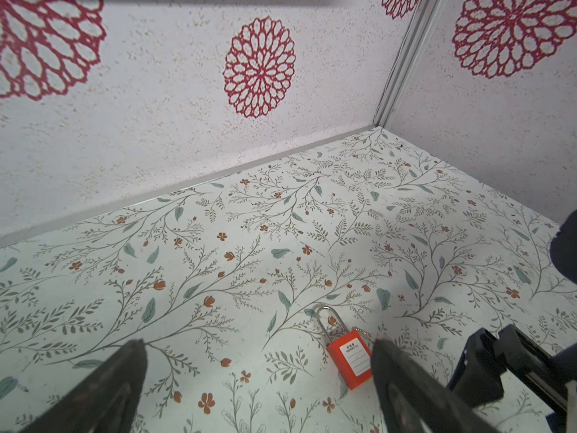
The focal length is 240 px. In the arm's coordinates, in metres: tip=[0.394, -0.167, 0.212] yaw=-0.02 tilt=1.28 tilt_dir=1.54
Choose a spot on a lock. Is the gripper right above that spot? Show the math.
Lock: at (349, 352)
Spot straight below the gripper: below the image
Offset right in the image ≈ 0.118 m
Offset up in the image ≈ 0.065 m
Image right, in the arm's axes = (cos(yaw), sin(yaw)) = (cos(-0.02), sin(-0.02)) = (1.000, -0.020)
Image up, in the arm's axes = (-sin(yaw), cos(yaw)) = (0.020, 1.000)
Move = offset right × image right + offset up × image up = 0.118 × (1.000, -0.020) + 0.065 × (0.020, 1.000) = (0.119, 0.063) m
New position = tip + move = (0.394, -0.167) + (0.119, 0.063) = (0.513, -0.104) m
Length of the move = √(0.119² + 0.063²) = 0.135 m
Lined up (within 0.02 m)? 0.135 ≥ 0.02, so no
